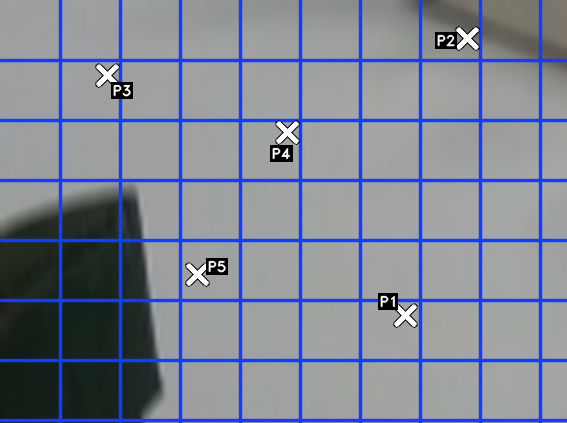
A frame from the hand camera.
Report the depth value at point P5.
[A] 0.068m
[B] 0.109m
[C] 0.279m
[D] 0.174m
C
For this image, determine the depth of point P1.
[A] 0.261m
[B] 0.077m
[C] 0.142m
A
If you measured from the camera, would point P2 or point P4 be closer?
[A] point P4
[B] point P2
A
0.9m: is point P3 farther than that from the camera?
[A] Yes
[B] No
B
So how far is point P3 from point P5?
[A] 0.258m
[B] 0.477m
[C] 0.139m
C
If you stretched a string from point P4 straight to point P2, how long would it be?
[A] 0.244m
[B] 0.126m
B
